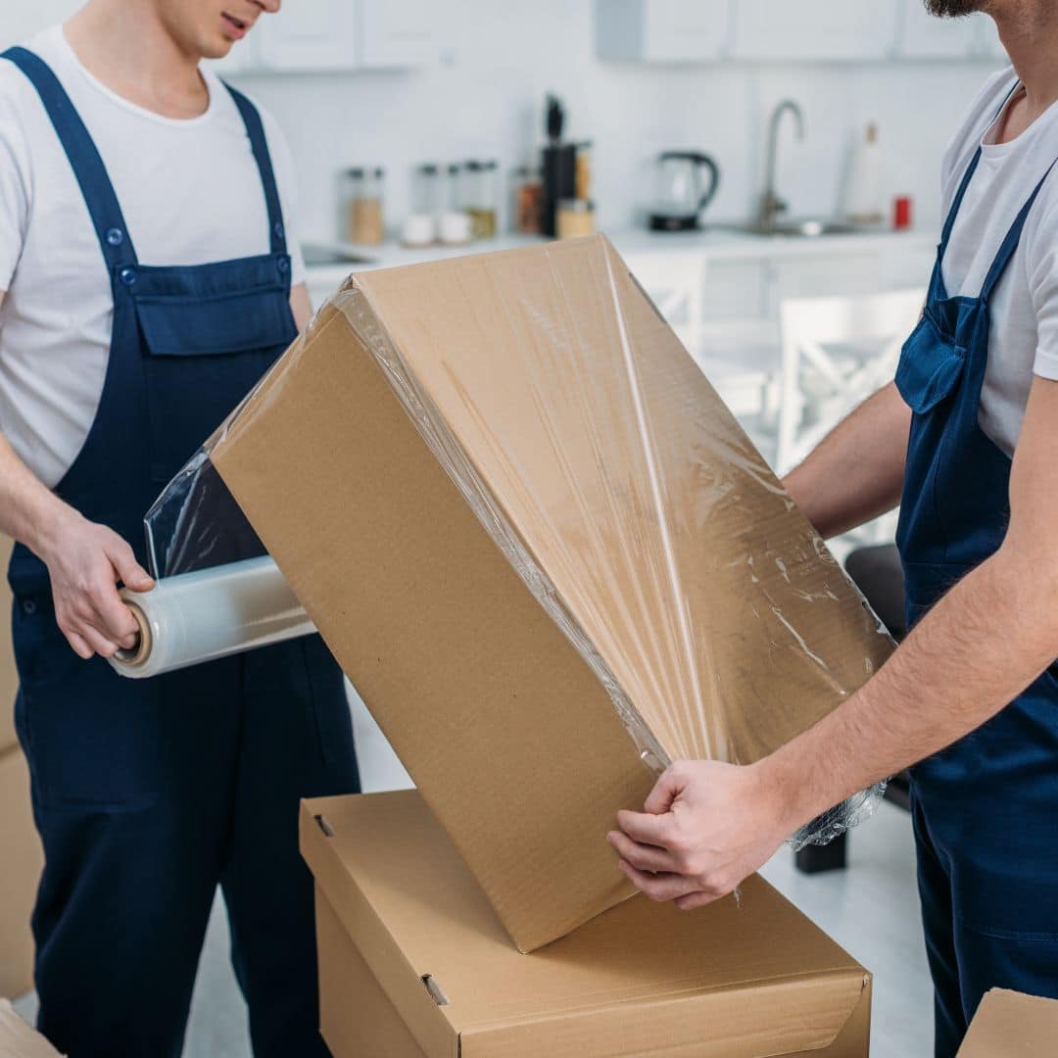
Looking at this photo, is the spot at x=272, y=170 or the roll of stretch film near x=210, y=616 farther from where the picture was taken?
the spot at x=272, y=170
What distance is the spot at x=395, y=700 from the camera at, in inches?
92.3 in
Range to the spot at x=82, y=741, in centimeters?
270.0 cm
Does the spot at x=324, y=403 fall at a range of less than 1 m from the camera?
no
